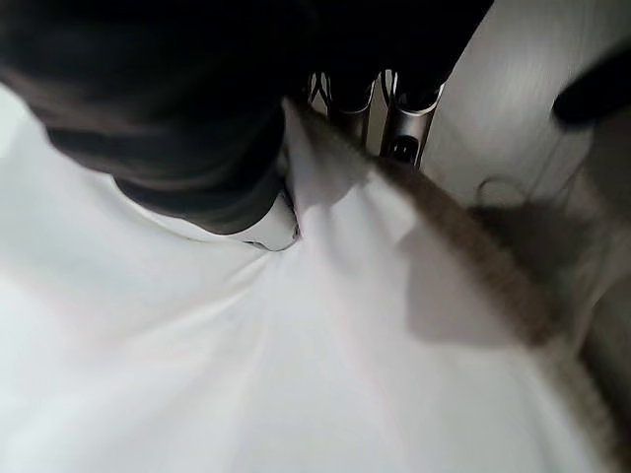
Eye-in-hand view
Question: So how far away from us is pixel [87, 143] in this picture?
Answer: 73mm

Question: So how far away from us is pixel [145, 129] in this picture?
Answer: 65mm

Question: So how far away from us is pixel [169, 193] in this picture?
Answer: 91mm

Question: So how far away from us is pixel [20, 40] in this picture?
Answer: 48mm

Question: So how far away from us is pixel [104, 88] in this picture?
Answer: 55mm

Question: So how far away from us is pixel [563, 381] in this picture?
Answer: 105mm

